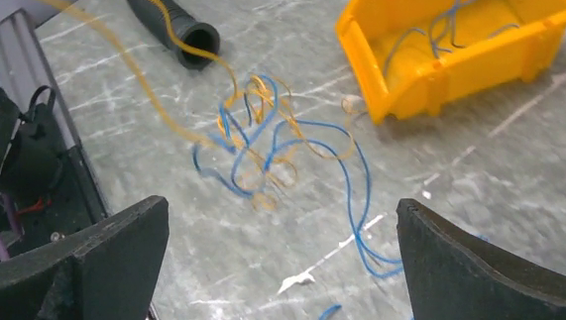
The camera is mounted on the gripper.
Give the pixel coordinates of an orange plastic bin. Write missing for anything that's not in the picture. [463, 28]
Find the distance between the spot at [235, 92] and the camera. About 46.7cm.
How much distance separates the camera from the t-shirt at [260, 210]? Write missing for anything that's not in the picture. missing
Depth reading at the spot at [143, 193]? About 44.6cm.
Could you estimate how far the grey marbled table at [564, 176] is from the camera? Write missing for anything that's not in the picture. About 34.2cm.
